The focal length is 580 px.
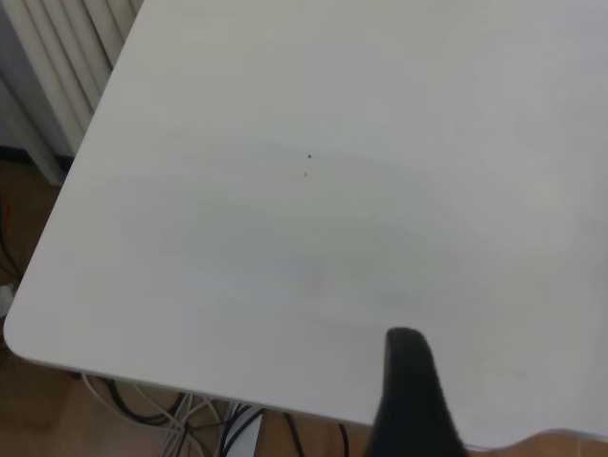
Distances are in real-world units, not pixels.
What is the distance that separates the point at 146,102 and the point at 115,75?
0.173ft

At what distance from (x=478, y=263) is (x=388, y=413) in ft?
1.449

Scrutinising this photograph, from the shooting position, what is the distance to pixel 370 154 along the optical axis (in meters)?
0.573

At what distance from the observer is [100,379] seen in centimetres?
144.1

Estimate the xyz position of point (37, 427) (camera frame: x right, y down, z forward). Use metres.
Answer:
(-0.627, 0.471, 1.399)

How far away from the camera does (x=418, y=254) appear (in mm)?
521

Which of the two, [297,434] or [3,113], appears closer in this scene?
[297,434]

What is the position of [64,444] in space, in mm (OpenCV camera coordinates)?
(-556, 502, 1379)

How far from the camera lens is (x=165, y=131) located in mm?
593

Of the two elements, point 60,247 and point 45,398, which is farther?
point 45,398

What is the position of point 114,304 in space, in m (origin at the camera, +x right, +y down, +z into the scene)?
(-0.163, 0.065, 0.509)

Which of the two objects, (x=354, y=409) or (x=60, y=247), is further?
(x=60, y=247)

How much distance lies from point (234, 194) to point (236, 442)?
936 mm

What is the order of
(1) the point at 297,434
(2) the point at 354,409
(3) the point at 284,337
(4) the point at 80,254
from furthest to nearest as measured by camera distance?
(1) the point at 297,434 > (4) the point at 80,254 > (3) the point at 284,337 > (2) the point at 354,409

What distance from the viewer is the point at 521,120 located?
0.587 meters

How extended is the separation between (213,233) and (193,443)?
973 mm

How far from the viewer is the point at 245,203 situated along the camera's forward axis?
0.551m

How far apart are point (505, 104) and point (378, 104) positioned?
0.417ft

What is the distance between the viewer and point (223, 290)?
51.1cm

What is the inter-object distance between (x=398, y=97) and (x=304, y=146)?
0.374 feet

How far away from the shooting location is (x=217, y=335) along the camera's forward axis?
0.492 metres

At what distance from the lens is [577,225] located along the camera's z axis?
530 mm

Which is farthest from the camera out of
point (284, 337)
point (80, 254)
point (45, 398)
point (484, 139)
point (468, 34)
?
point (45, 398)
